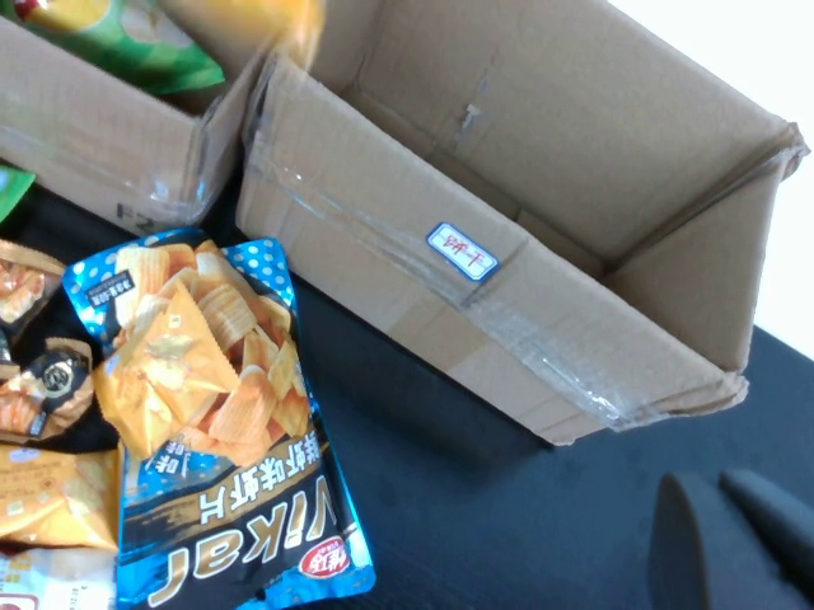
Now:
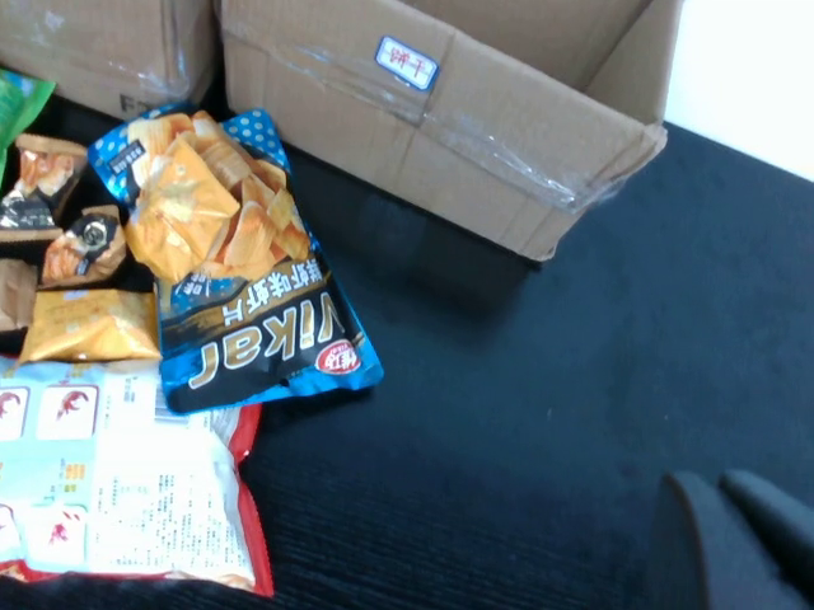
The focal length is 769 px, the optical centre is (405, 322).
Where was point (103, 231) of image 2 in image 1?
[69, 375]
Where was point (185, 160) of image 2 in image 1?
[181, 310]
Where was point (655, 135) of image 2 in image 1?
[735, 386]
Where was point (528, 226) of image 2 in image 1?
[553, 415]
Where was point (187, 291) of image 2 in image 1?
[160, 467]
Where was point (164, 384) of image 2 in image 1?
[118, 600]
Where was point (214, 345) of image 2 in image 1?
[185, 550]
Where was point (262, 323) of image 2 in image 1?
[246, 525]
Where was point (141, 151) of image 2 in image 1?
[129, 285]
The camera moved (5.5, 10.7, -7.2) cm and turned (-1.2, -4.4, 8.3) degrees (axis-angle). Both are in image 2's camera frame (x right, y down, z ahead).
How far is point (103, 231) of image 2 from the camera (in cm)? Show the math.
Same point in image 1: (69, 375)
Lens distortion: small
Without the rotation = (69, 375) rotated by (1.2, 4.4, -8.3) degrees = (147, 400)
Shift in y = 400 − 231 = 169 px
Pixels from centre = 400 − 322 = 78 px
Depth = (focal length × move down − pixels from centre × move ahead) ÷ shift = (769 × 10.7 − 78 × (-7.2)) ÷ 169 = (8228.3 − (-561.6)) ÷ 169 = 8789.9 ÷ 169 = 52.0 cm
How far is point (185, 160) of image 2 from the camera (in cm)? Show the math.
Same point in image 1: (181, 310)
Lens distortion: small
Without the rotation = (181, 310) rotated by (1.2, 4.4, -8.3) degrees = (243, 322)
Shift in y = 322 − 160 = 162 px
Pixels from centre = 322 − 322 = 0 px
Depth = (focal length × move down − pixels from centre × move ahead) ÷ shift = (769 × 10.7 − 0 × (-7.2)) ÷ 162 = (8228.3 − 0) ÷ 162 = 8228.3 ÷ 162 = 50.8 cm
